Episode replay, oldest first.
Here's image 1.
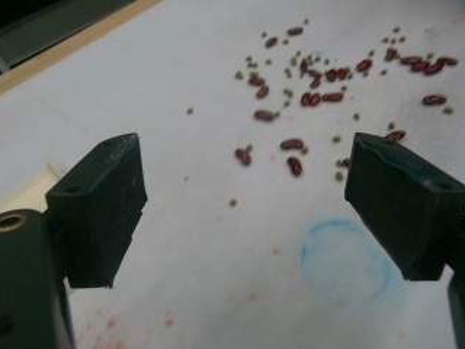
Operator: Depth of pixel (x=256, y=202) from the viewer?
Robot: 8.0 inches
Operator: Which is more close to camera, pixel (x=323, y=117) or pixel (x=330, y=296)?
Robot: Pixel (x=330, y=296)
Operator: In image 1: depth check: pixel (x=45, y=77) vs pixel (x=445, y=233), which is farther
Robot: Pixel (x=45, y=77)
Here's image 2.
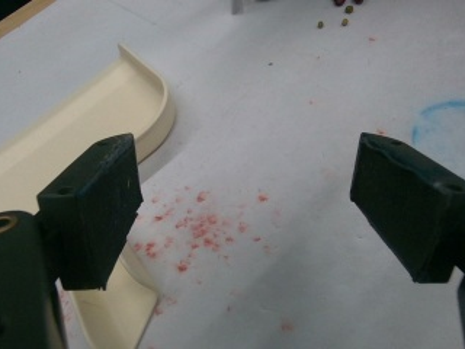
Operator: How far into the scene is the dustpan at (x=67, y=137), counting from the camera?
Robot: 8.4 inches
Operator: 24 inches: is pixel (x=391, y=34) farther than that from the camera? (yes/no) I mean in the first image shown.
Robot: No
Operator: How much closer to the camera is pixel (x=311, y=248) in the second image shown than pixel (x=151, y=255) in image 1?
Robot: 2.1 inches
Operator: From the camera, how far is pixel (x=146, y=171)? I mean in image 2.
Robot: 7.2 inches
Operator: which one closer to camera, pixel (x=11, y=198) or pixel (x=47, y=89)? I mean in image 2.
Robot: Pixel (x=11, y=198)
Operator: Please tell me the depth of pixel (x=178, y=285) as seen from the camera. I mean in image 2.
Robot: 5.7 inches
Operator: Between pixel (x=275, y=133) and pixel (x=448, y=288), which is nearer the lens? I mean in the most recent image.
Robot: Pixel (x=448, y=288)
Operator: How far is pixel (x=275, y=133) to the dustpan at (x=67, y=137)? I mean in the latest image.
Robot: 5.6 inches
